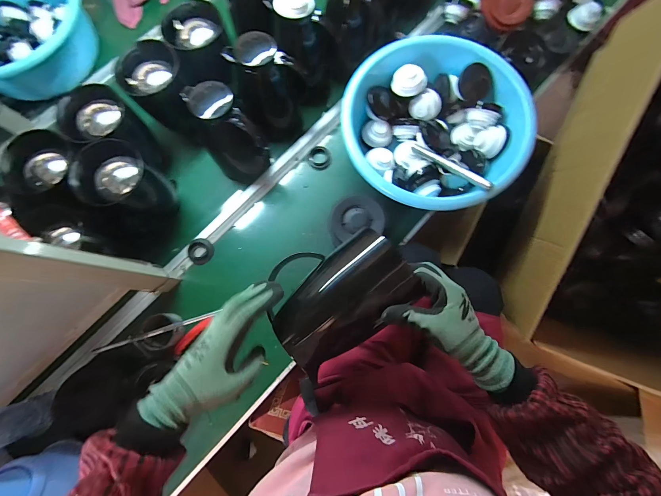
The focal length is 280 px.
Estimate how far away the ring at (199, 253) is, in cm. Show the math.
Edges: (187, 251), (214, 251)
Real span ≈ 6.5 cm
Span in pixels = 214 - 187 = 27 px
Distance = focal length * real span / span in pixels = 280 * 6.5 / 27 = 67.4 cm
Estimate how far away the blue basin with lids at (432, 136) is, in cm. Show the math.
Edges: (340, 123), (537, 123)
Real span ≈ 45.7 cm
Span in pixels = 537 - 340 = 197 px
Distance = focal length * real span / span in pixels = 280 * 45.7 / 197 = 65.0 cm
